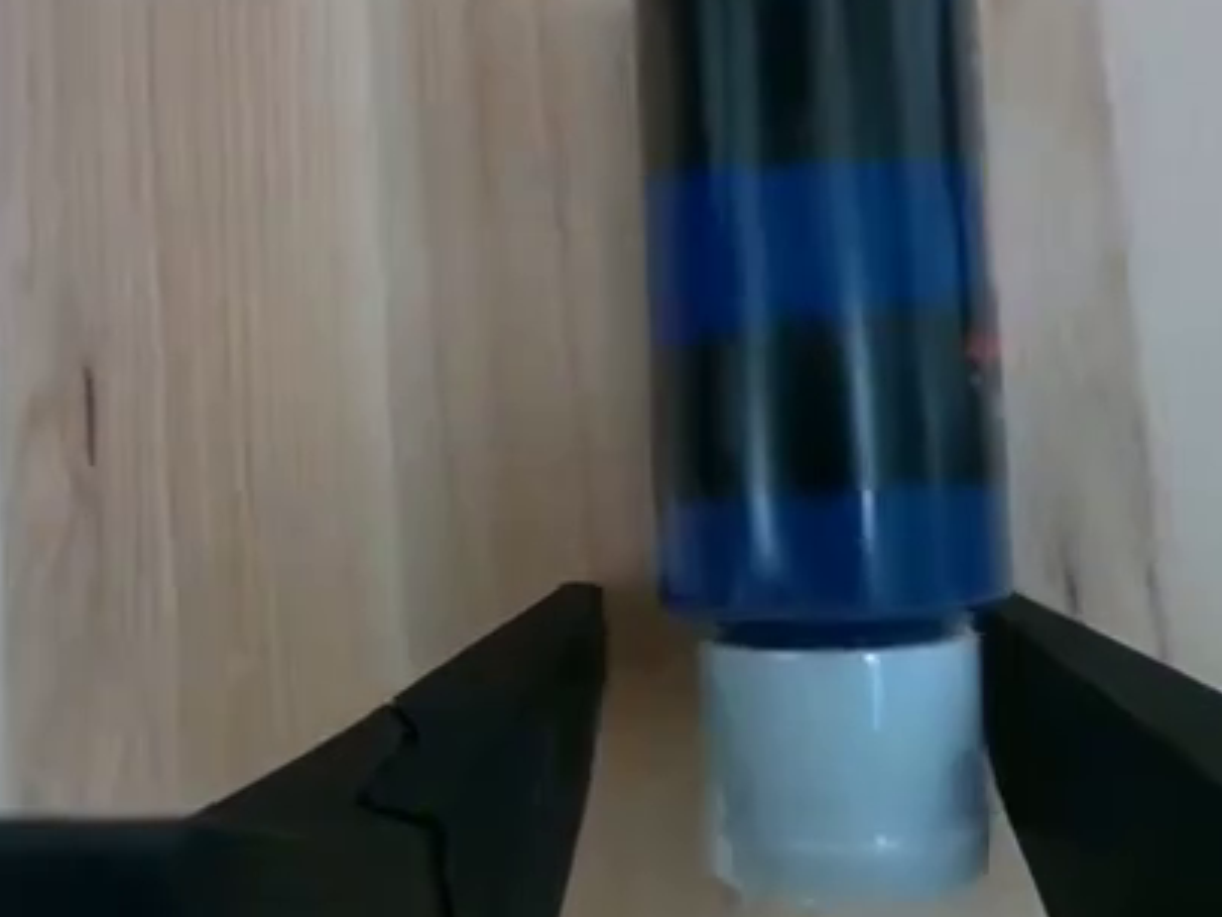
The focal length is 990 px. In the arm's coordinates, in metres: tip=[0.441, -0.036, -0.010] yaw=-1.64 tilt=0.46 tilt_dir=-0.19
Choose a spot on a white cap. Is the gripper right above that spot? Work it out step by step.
White cap: at (842, 727)
Going straight down, the gripper lands at: (796, 627)
Gap right in the picture: about -0.001 m
Gap up in the picture: about -0.006 m
Picture right, in the arm's axes = (cos(yaw), sin(yaw)) = (cos(-1.64), sin(-1.64)) = (-0.069, -0.998)
Picture up, in the arm's axes = (-sin(yaw), cos(yaw)) = (0.998, -0.069)
Move = gap right * picture right + gap up * picture up = -0.001 * (-0.069, -0.998) + (-0.006) * (0.998, -0.069) = (-0.006, 0.001) m
Goal = tip + move = (0.441, -0.036) + (-0.006, 0.001) = (0.435, -0.035) m
Distance to move = sqrt((-0.006)^2 + 0.001^2) = 0.006 m
Lined up (within 0.02 m)? 0.006 < 0.02, so yes
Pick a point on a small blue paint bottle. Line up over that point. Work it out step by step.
Small blue paint bottle: at (809, 80)
Going straight down, the gripper lands at: (796, 627)
Gap right in the picture: about -0.003 m
Gap up in the picture: about 0.048 m
Picture right, in the arm's axes = (cos(yaw), sin(yaw)) = (cos(-1.64), sin(-1.64)) = (-0.069, -0.998)
Picture up, in the arm's axes = (-sin(yaw), cos(yaw)) = (0.998, -0.069)
Move = gap right * picture right + gap up * picture up = -0.003 * (-0.069, -0.998) + 0.048 * (0.998, -0.069) = (0.048, 0.000) m
Goal = tip + move = (0.441, -0.036) + (0.048, 0.000) = (0.489, -0.036) m
Distance to move = sqrt(0.048^2 + 0.000^2) = 0.048 m
Lined up before the move (within 0.02 m)? 0.048 >= 0.02, so no
